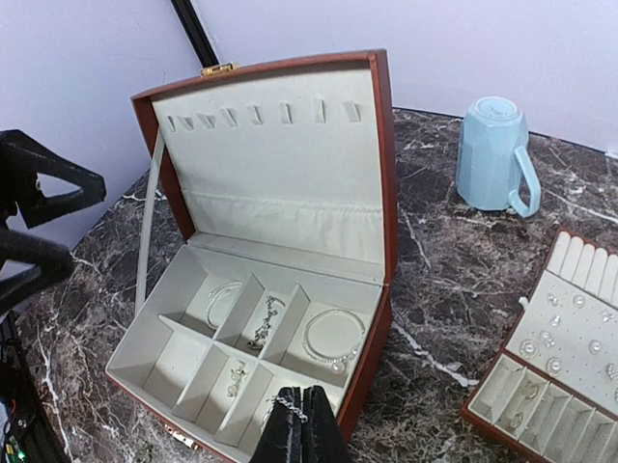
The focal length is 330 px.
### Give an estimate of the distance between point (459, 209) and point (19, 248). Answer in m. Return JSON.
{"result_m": 0.394}

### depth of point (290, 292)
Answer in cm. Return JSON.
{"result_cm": 33.4}

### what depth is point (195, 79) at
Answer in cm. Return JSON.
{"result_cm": 22.7}

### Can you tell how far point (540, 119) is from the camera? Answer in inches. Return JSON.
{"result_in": 15.6}

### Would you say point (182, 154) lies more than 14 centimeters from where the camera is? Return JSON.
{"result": true}

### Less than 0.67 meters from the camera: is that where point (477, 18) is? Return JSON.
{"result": true}

